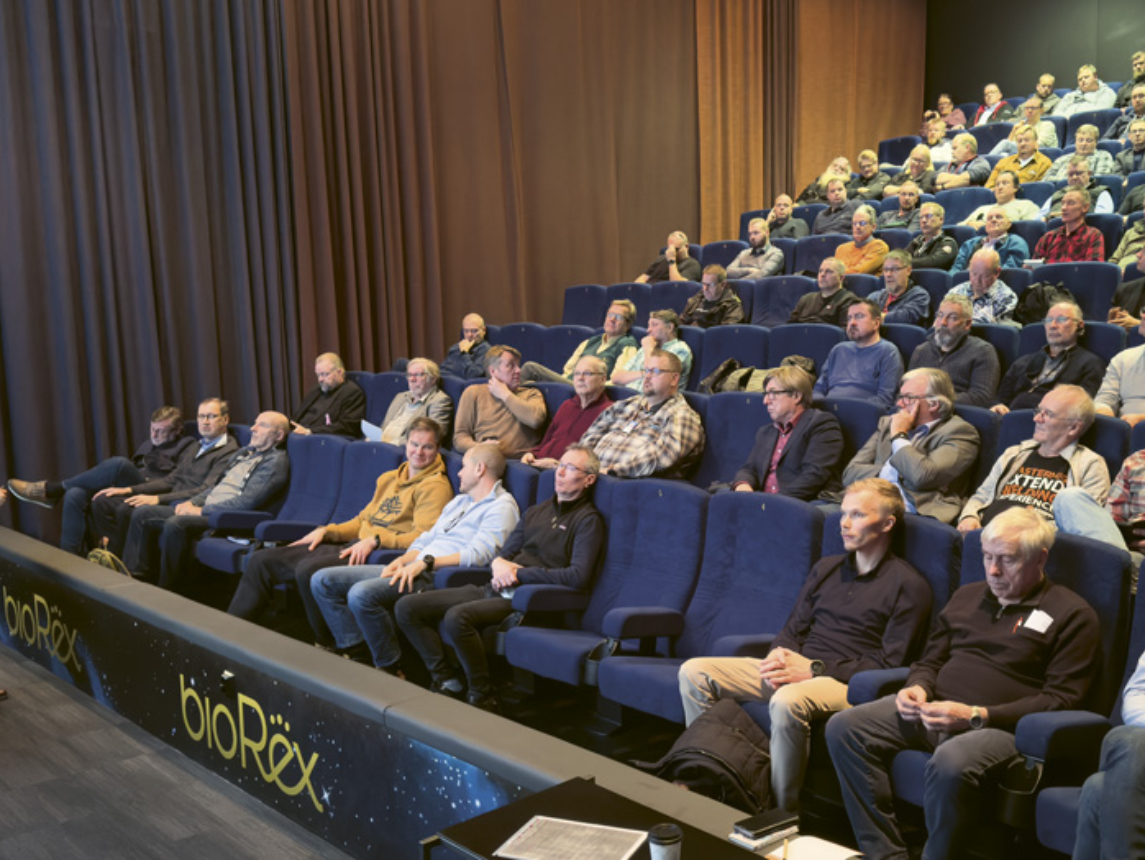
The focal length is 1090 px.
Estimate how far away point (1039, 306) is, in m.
4.465
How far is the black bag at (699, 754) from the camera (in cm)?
231.4
